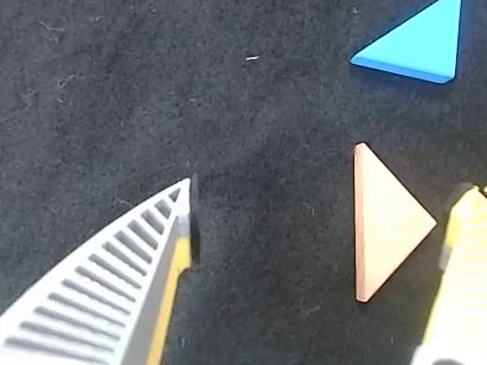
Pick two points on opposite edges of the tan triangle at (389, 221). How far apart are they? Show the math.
Actual size ~ 2.5 cm
Edges: (355, 222), (435, 221)
Apparent size = sqrt((435 - 355)**2 + (222 - 221)**2) = 80 px
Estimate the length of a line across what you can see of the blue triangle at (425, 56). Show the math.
Actual size ~ 2.5 cm
Edges: (403, 21), (443, 83)
Apparent size = sqrt((443 - 403)**2 + (83 - 21)**2) = 74 px
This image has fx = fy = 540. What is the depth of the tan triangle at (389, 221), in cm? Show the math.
Depth = focal length * actual size / apparent size = 540 * 2.5 / 80 = 16.9 cm
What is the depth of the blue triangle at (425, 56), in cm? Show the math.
Depth = focal length * actual size / apparent size = 540 * 2.5 / 74 = 18.2 cm
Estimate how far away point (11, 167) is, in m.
0.163
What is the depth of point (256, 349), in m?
0.162
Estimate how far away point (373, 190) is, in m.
0.169
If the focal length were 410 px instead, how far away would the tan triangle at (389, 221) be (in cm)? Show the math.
Depth = focal length * actual size / apparent size = 410 * 2.5 / 80 = 12.8 cm
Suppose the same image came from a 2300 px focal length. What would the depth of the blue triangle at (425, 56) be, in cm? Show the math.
Depth = focal length * actual size / apparent size = 2300 * 2.5 / 74 = 77.7 cm
